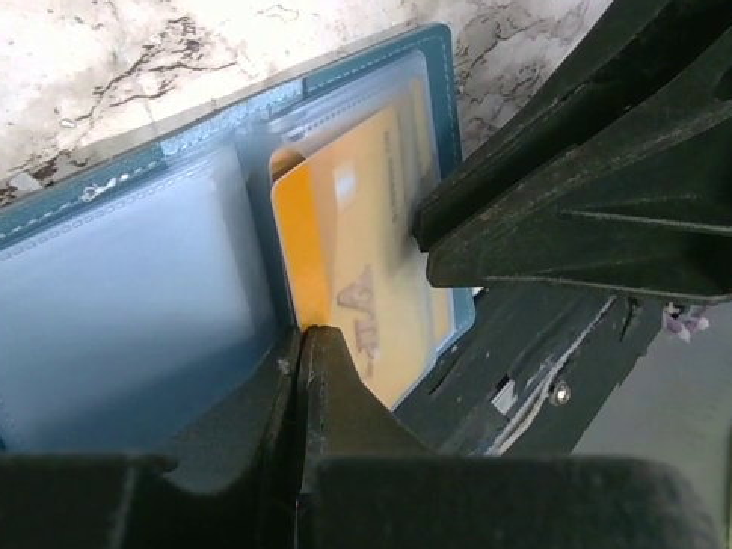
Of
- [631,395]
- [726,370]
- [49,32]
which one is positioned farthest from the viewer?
[726,370]

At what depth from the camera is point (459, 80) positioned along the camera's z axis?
0.677 feet

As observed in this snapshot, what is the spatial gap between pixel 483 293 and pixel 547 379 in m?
0.071

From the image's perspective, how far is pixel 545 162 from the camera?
6.82 inches

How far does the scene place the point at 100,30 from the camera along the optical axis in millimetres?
118

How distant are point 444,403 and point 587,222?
0.318 ft

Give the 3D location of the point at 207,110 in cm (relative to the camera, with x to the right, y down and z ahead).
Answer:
(-3.4, -3.5, 13.8)

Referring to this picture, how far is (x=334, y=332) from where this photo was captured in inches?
5.39

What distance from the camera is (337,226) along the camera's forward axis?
15.9cm

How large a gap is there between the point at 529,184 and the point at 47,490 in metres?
0.141

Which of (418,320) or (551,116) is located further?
(418,320)

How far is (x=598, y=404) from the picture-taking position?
346 millimetres

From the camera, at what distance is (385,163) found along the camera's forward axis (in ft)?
0.560

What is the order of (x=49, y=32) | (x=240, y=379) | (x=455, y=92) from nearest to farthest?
(x=49, y=32) → (x=240, y=379) → (x=455, y=92)

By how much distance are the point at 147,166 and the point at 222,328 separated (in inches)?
1.54

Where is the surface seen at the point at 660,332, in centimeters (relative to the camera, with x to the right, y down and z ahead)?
(18.0, 3.5, 40.9)

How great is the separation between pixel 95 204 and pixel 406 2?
0.109 meters

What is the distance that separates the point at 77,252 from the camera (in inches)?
4.48

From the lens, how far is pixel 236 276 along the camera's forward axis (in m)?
0.143

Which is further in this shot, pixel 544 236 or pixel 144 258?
pixel 544 236

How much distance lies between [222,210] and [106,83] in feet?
0.110

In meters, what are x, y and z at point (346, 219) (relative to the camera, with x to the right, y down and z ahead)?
(-0.005, -0.014, 0.161)
